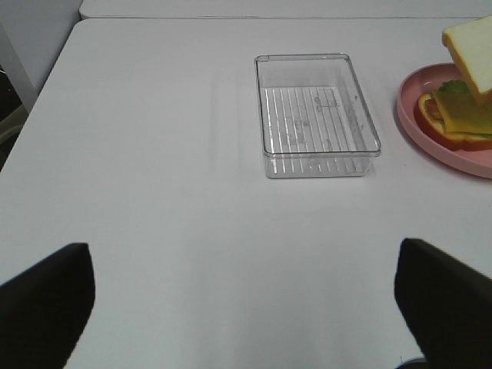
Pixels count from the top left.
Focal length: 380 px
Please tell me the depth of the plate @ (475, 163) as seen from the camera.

440 millimetres

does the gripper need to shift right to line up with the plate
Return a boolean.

true

